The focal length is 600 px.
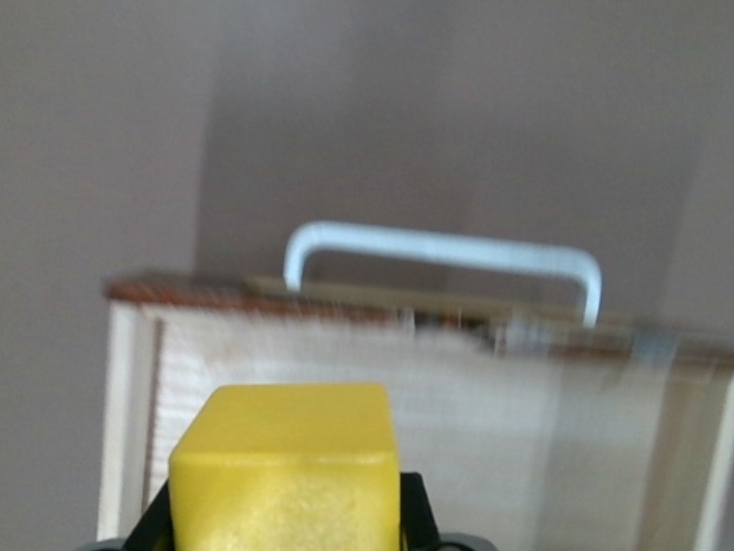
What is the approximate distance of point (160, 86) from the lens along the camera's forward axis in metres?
0.398

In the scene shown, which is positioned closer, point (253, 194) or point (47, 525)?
point (253, 194)

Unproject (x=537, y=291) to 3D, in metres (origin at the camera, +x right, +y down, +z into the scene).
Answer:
(0.127, 0.012, 0.458)

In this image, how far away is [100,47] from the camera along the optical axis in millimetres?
388

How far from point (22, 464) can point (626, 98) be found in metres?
0.520

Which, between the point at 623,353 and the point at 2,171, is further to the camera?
the point at 2,171

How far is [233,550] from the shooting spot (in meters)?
0.127

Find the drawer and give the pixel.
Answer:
(486, 405)

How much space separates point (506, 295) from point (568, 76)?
0.160 metres

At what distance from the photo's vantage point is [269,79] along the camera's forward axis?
1.326ft

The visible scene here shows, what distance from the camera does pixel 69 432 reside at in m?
0.440

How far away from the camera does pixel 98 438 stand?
0.443m

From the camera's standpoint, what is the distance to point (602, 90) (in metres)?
0.429

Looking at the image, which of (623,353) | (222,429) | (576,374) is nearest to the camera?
(222,429)

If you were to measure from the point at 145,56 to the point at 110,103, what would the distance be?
1.53 inches

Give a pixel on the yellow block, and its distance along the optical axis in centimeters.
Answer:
(284,520), 12.7 centimeters

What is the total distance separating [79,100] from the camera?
394mm

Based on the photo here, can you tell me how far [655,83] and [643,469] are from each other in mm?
262

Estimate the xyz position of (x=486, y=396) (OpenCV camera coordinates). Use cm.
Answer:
(7.0, 7.2, 36.0)
